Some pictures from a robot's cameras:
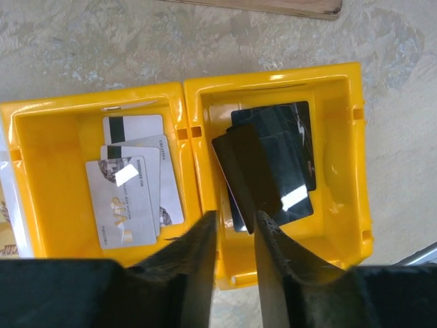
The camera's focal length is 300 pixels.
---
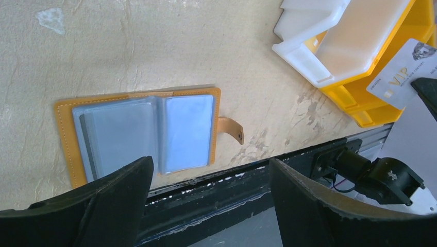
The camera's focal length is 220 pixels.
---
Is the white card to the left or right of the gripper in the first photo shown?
left
